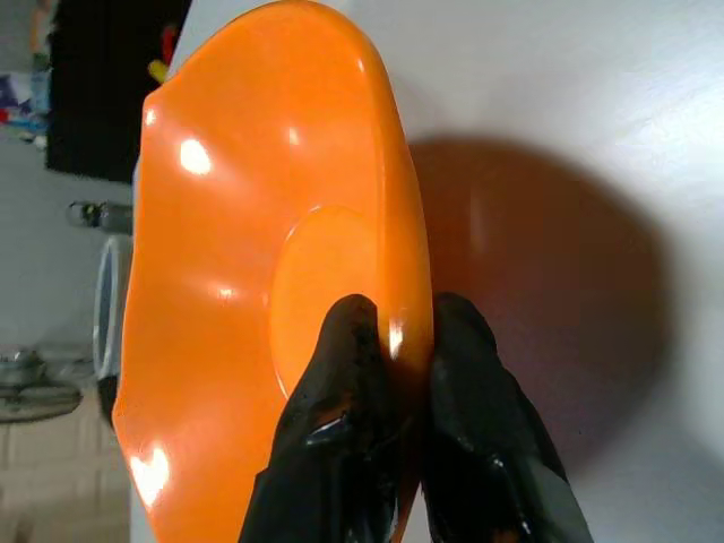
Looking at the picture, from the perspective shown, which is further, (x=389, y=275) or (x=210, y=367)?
(x=210, y=367)

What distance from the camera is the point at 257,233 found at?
0.205 meters

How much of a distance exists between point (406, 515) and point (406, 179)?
0.053 meters

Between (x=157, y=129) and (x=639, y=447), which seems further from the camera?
(x=157, y=129)

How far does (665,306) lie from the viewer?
9.4 cm

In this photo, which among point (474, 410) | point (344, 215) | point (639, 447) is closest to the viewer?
point (474, 410)

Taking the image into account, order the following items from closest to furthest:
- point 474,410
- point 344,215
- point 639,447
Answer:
point 474,410
point 639,447
point 344,215

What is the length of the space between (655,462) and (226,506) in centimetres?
16.0

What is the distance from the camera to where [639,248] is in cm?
9.9

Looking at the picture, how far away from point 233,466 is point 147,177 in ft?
0.446

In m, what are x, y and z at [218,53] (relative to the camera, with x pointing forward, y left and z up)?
(0.159, 0.049, 0.074)

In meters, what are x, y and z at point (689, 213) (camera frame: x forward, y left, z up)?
(0.092, -0.067, 0.011)

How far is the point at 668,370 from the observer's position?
93mm

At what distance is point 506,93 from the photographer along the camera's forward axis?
0.132 metres

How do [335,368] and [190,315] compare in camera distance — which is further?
[190,315]

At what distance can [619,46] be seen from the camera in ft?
0.347

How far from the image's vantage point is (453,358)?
69 mm

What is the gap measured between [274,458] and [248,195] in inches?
5.96

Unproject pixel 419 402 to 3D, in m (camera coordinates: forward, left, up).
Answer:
(0.070, -0.009, -0.021)

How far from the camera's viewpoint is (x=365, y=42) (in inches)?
3.57

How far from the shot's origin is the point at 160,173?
0.211 metres

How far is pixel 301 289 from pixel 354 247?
0.130ft

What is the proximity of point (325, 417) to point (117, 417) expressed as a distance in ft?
0.612
